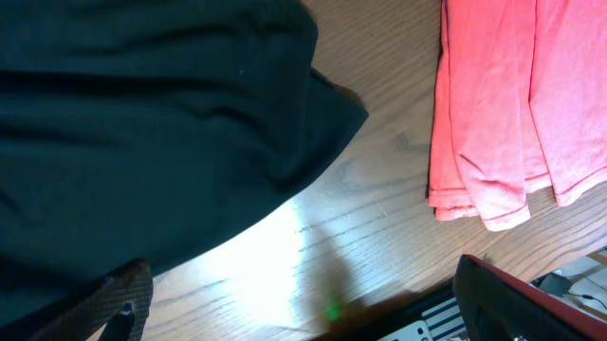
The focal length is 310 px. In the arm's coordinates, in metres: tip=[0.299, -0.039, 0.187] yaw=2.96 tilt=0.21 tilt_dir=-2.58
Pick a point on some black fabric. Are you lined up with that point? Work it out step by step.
Black fabric: pixel (174, 123)
Spot straight below the gripper: (268, 145)
Offset right in the picture ≈ -0.081 m
Offset up in the picture ≈ 0.022 m
Picture right, in the arm's axes = (cos(yaw), sin(yaw)) = (cos(2.96), sin(2.96)) = (-0.984, 0.181)
Picture up, in the arm's axes = (-sin(yaw), cos(yaw)) = (-0.181, -0.984)
Move = offset right × picture right + offset up × picture up = -0.081 × (-0.984, 0.181) + 0.022 × (-0.181, -0.984) = (0.076, -0.036) m
Target = tip + move = (0.299, -0.039) + (0.076, -0.036) = (0.375, -0.075) m
Distance to move = √(0.076² + (-0.036)²) = 0.084 m
Lined up (within 0.02 m)? 0.084 ≥ 0.02, so no
